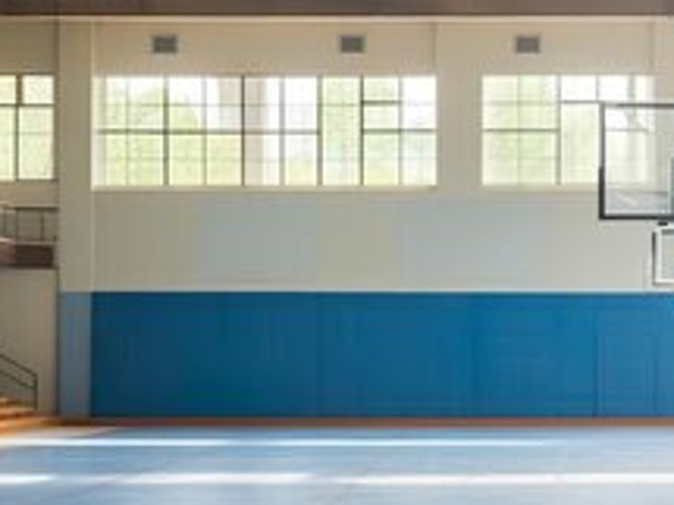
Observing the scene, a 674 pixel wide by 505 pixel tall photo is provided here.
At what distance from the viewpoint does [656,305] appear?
35247mm

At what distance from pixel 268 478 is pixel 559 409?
57.4 feet

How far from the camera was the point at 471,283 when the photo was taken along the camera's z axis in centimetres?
3552

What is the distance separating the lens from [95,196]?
36297 mm

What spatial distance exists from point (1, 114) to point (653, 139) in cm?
1609

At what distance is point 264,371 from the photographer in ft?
118

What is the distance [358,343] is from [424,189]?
4.11 metres

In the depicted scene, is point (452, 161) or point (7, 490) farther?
point (452, 161)

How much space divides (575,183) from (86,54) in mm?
12350

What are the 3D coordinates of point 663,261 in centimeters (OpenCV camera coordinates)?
(805, 23, 3546)

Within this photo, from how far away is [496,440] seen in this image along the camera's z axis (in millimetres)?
28924

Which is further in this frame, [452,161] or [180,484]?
[452,161]

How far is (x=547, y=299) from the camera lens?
35.4 metres

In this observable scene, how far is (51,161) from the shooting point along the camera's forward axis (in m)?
36.6

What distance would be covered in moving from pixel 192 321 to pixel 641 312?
1106 cm

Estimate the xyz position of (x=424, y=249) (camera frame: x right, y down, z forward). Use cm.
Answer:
(217, -7, 3564)

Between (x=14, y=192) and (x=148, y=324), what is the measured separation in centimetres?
468

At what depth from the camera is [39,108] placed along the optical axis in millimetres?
36681

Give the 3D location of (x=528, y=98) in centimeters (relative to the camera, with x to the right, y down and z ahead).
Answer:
(470, -375, 3561)

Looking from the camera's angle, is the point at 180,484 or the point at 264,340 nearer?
the point at 180,484

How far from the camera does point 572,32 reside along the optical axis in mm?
35404
